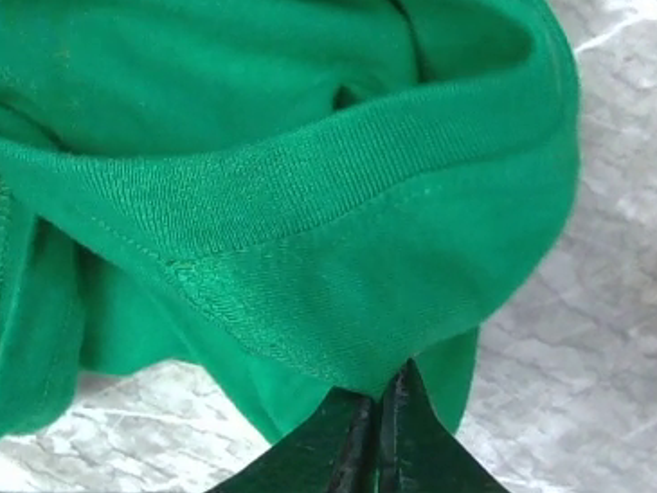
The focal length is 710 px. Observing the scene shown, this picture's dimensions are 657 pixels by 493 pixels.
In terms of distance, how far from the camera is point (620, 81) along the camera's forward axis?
18.2 cm

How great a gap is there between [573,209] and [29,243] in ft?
0.465

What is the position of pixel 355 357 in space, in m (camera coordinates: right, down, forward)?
(0.005, 0.021, 0.134)

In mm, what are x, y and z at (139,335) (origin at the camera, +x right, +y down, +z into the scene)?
(-51, 25, 200)

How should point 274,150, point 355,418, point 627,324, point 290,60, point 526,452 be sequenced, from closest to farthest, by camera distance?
point 355,418
point 274,150
point 290,60
point 627,324
point 526,452

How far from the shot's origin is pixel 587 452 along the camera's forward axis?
0.230m

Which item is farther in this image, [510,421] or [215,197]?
[510,421]

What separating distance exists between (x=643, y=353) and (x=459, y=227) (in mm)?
107

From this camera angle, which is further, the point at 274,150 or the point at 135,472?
the point at 135,472

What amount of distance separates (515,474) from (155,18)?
179 millimetres

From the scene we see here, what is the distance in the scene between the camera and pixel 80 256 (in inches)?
7.57

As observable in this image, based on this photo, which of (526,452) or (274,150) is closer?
(274,150)

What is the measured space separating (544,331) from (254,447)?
102mm

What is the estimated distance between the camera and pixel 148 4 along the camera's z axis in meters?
0.160

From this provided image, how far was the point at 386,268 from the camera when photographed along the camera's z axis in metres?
0.137

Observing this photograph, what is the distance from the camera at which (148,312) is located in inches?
7.70

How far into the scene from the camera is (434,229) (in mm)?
141

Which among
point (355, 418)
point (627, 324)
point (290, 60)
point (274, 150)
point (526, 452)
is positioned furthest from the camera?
point (526, 452)

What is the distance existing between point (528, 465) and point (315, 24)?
0.160 meters

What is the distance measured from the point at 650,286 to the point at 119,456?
17.9cm

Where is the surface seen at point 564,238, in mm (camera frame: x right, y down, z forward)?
(69, -2, 200)

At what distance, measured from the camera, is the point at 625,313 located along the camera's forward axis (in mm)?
208

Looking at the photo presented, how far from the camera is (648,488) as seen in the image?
23.5cm
